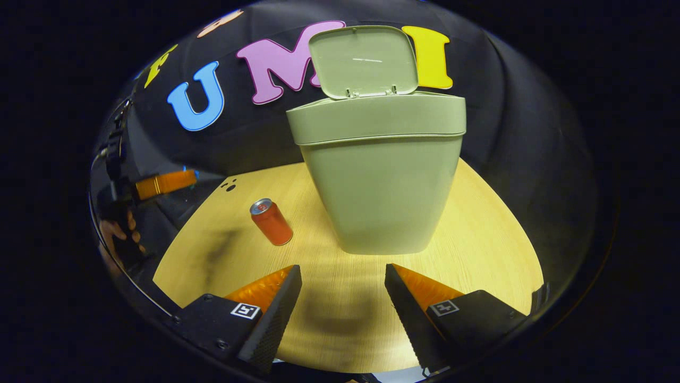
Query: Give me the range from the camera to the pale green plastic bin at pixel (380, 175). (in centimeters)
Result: 17 centimeters
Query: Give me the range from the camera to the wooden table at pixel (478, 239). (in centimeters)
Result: 23 centimeters
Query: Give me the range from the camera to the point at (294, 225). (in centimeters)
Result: 40 centimeters
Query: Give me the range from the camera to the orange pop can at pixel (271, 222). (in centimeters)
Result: 31 centimeters
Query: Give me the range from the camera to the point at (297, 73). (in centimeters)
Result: 36 centimeters
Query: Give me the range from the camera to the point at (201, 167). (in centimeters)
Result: 65 centimeters
